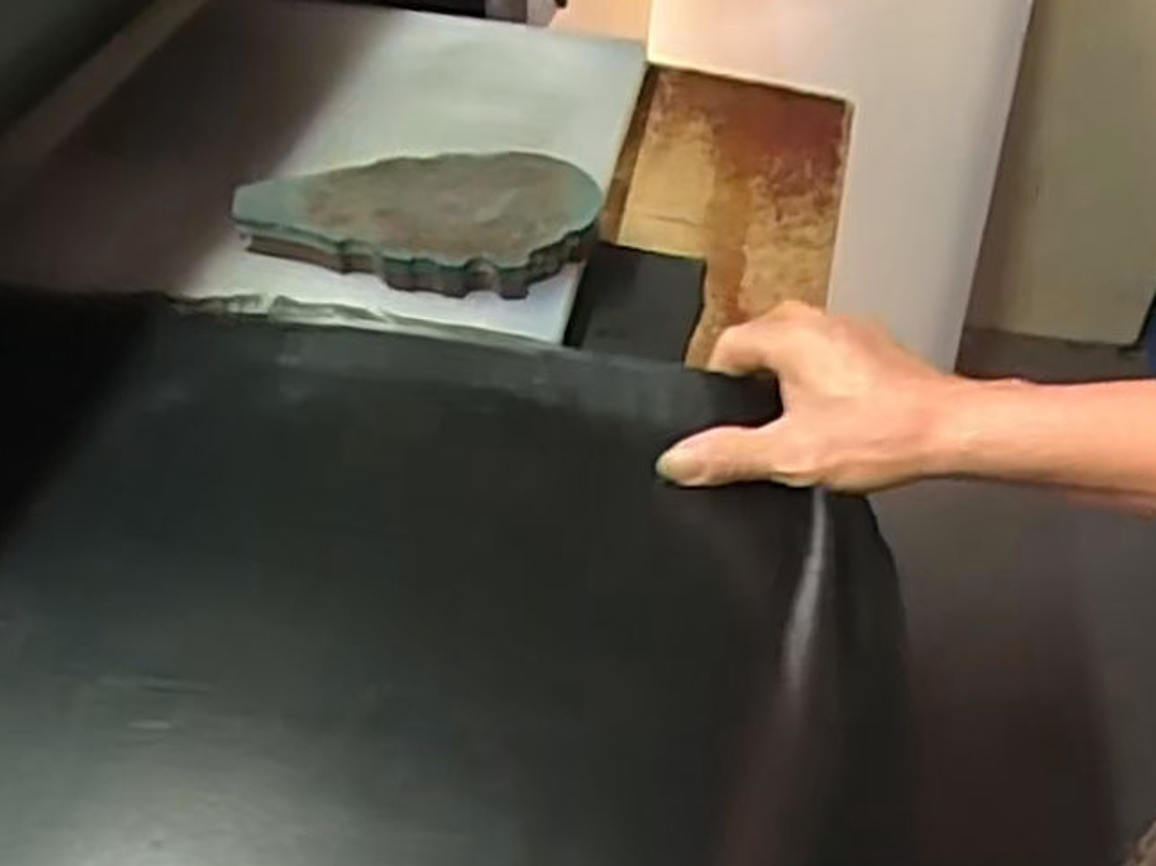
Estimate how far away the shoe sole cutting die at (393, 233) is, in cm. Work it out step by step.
Opposite edges: (231, 215), (599, 215)
True size ≈ 19.0 cm
Apparent size = 599 - 231 = 368 px
Focal length ≈ 1250 px
Depth = focal length · true size / apparent size = 1250 · 19.0 / 368 = 64.5 cm
